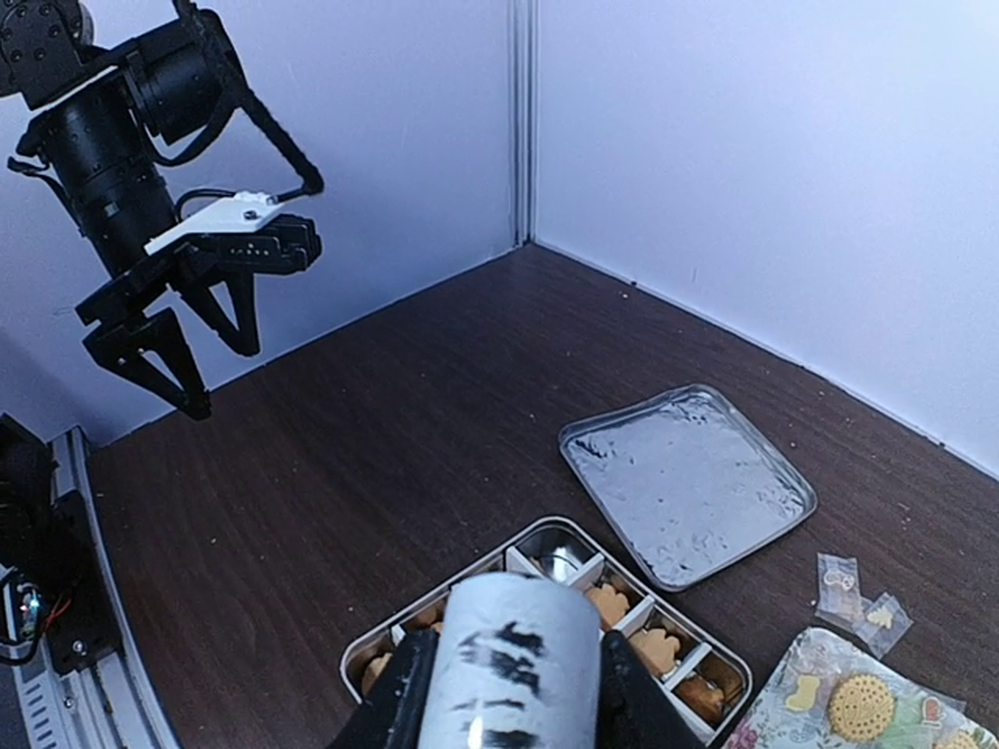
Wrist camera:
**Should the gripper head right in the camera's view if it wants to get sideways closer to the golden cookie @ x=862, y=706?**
yes

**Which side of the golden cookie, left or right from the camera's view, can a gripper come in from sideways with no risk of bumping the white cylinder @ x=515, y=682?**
right

